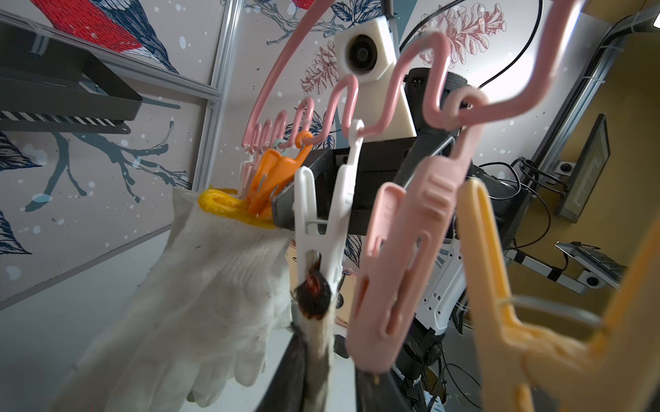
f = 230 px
What's the camera depth reading for the spot at (x=543, y=230)?
I'd estimate 757 millimetres.
depth of the spot at (x=546, y=211)
It's 741 millimetres away.
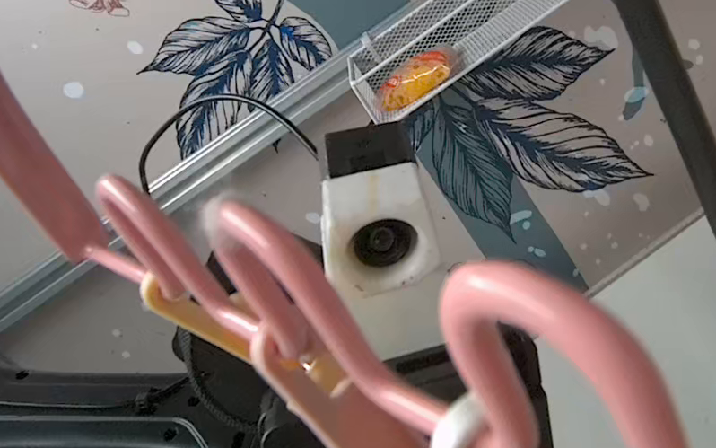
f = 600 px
What's the camera depth reading for the spot at (x=513, y=381)?
I'd estimate 88 millimetres.
depth of the spot at (x=324, y=148)
It's 202 millimetres away.
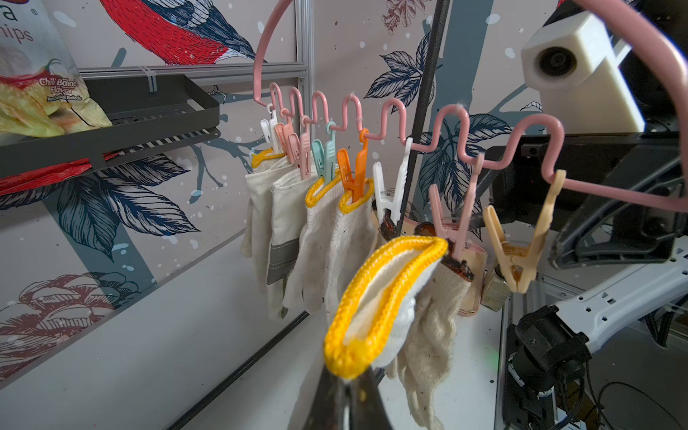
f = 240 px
What's the camera depth reading for the spot at (x=218, y=404)?
I'd estimate 396 millimetres.
depth of the spot at (x=134, y=147)
It's 387 millimetres away.
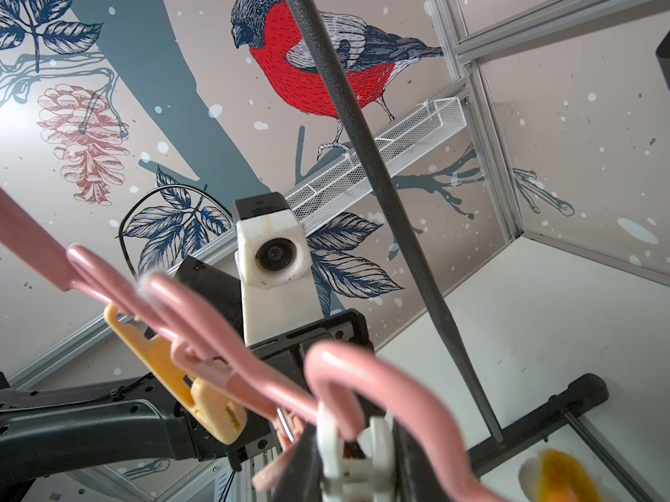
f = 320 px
What's the camera depth reading for the spot at (x=354, y=34)?
I'd estimate 586 millimetres.
depth of the spot at (x=498, y=155)
It's 707 millimetres away.
